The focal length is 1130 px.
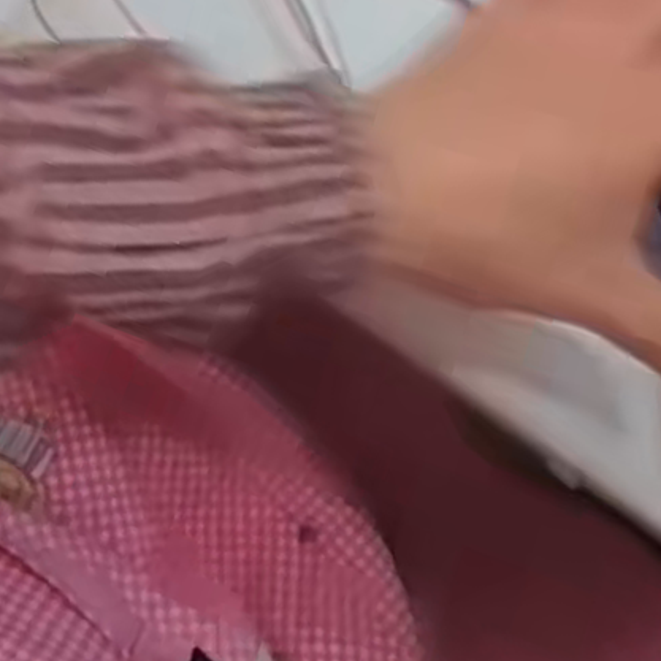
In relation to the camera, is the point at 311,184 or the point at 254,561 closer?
the point at 311,184

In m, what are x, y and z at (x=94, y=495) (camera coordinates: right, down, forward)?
(-0.102, 0.071, 0.489)

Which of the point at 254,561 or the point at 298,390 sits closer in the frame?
the point at 254,561

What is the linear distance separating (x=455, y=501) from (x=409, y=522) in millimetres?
32

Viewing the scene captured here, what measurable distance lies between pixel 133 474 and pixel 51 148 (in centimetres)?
26.2

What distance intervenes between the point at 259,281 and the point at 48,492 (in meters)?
0.234

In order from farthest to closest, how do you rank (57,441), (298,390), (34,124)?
(298,390), (57,441), (34,124)

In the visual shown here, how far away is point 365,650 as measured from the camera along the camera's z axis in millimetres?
514

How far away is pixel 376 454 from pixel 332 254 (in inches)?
19.14

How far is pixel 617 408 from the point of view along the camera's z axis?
380 mm

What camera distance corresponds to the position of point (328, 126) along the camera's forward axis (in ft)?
0.936

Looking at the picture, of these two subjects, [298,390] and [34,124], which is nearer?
[34,124]

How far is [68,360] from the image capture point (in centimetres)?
49.7

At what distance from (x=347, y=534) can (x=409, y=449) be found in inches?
9.07

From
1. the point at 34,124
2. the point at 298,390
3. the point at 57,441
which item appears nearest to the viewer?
the point at 34,124

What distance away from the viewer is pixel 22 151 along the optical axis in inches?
10.32

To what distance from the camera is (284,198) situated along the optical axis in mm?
274

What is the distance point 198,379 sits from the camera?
52.5 centimetres

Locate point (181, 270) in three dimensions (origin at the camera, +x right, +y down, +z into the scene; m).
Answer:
(-0.035, -0.014, 0.267)

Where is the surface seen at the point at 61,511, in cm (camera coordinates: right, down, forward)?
(-11.4, 7.6, 47.6)

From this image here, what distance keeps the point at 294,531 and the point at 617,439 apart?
19.8cm

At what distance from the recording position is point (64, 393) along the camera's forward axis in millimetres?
491

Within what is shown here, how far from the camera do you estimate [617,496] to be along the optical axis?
1.246 ft
